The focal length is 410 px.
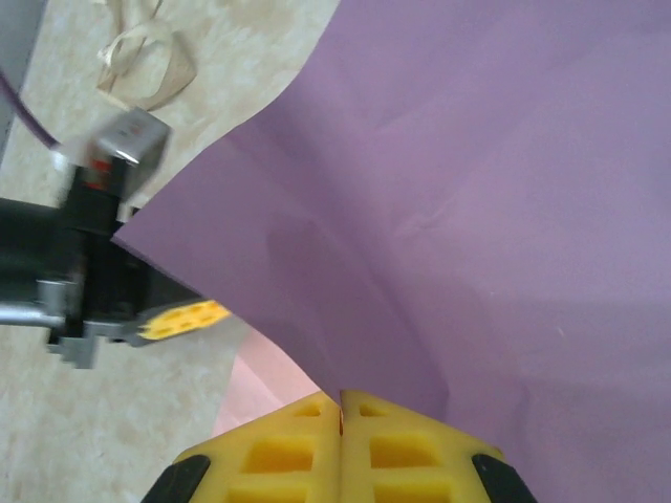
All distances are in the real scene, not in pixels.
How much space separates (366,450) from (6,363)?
49.9cm

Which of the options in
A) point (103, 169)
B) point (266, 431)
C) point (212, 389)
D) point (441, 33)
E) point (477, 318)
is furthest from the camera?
point (212, 389)

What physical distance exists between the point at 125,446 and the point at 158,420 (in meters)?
0.041

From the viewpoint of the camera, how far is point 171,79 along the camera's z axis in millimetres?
397

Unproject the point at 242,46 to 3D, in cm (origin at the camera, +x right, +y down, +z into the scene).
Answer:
(-8.3, -18.6, 36.4)

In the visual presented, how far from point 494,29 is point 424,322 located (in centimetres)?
18.1

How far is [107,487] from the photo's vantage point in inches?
12.62

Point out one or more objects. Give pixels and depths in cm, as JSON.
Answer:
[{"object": "lilac sheet", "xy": [472, 157], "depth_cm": 24.1}]

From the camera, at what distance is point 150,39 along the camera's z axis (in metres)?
0.432

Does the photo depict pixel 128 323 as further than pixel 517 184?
No

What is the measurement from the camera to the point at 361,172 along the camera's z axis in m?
0.262

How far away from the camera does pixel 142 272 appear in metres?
0.194

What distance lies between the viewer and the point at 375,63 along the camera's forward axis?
0.273m

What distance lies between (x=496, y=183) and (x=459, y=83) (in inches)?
2.73

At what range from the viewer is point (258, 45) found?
1.164ft

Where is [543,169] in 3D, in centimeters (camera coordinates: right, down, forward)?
(11.2, -4.7, 22.2)

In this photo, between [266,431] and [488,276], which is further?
[488,276]

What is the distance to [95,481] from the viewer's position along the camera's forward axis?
0.328m
